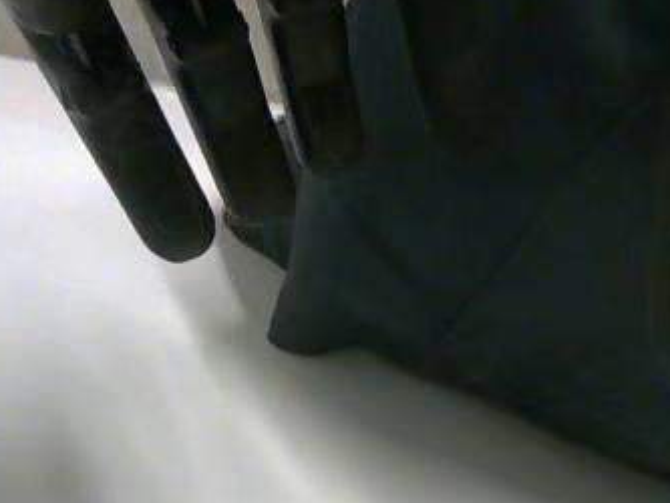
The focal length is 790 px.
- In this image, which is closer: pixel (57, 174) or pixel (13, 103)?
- pixel (57, 174)
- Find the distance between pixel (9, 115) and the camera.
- 49.7 centimetres
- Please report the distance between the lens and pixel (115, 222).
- 38.5 centimetres
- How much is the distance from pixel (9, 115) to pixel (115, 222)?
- 15.8 centimetres
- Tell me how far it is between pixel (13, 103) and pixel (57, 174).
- 12.1 centimetres
